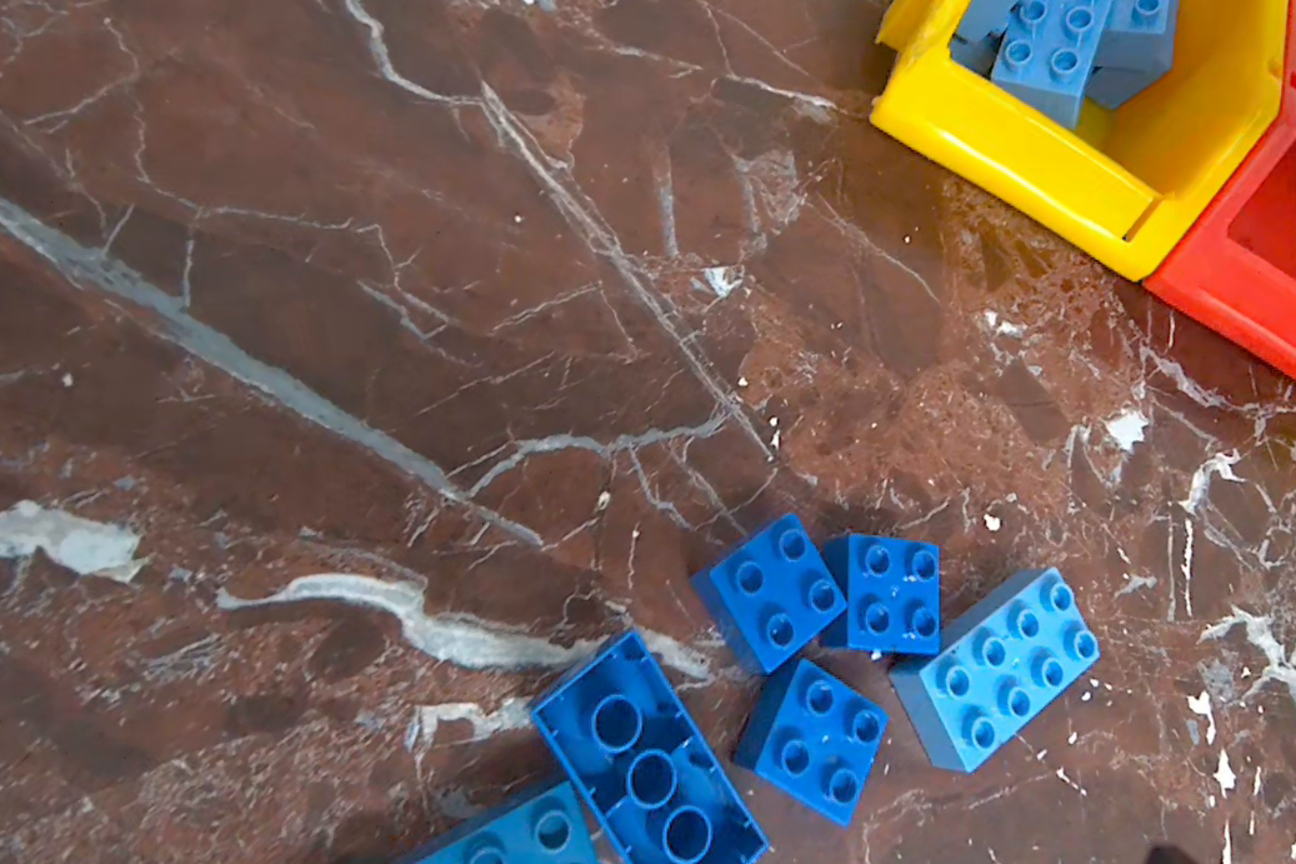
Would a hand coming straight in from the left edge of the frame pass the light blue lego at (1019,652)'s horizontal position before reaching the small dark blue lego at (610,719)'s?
no
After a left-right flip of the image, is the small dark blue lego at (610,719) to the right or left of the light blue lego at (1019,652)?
right
